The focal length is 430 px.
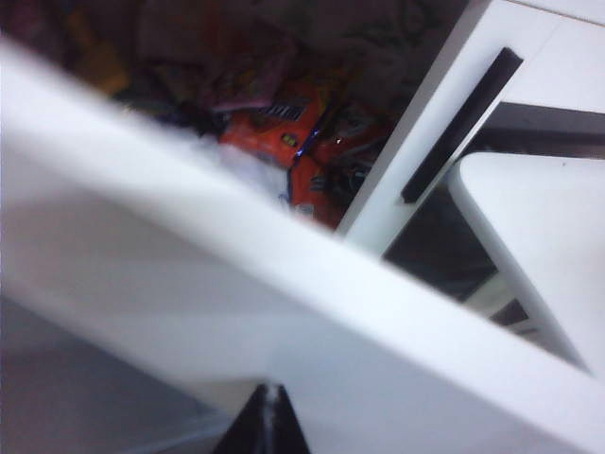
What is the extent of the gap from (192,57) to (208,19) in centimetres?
6.9

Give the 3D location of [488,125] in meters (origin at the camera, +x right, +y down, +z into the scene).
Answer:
(0.151, -0.087, 0.366)

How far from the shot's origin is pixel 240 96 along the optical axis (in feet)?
2.151

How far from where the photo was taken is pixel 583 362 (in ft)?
0.816

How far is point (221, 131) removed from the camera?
0.672 meters

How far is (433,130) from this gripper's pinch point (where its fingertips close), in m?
0.292

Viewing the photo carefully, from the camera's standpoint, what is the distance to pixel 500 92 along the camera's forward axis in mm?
335

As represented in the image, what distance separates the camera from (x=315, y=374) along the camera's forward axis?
3.67 inches

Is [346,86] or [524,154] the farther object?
[346,86]

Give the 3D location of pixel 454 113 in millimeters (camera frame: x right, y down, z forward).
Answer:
(111, -89, 332)

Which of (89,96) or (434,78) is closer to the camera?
(434,78)

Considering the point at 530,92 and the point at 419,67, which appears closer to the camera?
the point at 530,92

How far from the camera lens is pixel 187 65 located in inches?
29.10

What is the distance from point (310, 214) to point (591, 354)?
401mm

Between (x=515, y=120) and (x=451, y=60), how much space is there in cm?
11.4

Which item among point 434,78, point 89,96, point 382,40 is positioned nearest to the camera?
point 434,78

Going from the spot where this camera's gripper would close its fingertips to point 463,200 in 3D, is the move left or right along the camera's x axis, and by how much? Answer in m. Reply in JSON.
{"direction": "right", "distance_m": 0.125}

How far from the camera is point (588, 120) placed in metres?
0.407

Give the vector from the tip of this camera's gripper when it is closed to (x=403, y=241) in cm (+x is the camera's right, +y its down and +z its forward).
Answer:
(11.2, -2.3, 38.1)

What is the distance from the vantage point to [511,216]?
322 millimetres

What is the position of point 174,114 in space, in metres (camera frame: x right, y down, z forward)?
(-0.208, -0.172, 0.656)

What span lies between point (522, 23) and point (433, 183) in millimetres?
138

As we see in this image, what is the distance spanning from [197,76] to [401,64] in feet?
1.121

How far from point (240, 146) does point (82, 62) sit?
0.842 ft

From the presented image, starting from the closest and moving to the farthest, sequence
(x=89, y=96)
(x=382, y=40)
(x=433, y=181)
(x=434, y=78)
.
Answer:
(x=434, y=78) < (x=433, y=181) < (x=89, y=96) < (x=382, y=40)

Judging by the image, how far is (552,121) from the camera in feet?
1.280
